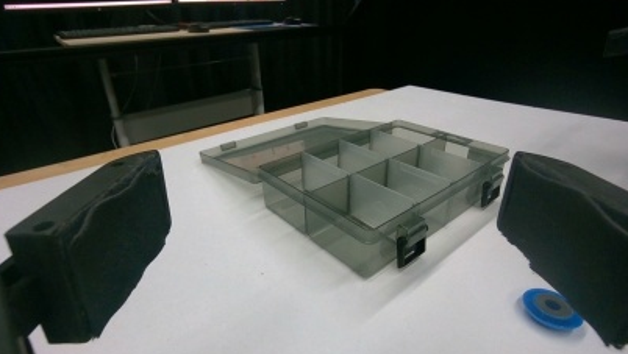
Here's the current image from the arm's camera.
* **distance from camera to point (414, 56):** 122.5 centimetres
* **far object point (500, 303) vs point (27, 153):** point (27, 153)
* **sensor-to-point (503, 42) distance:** 93.8 centimetres
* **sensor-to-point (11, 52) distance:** 89.0 centimetres
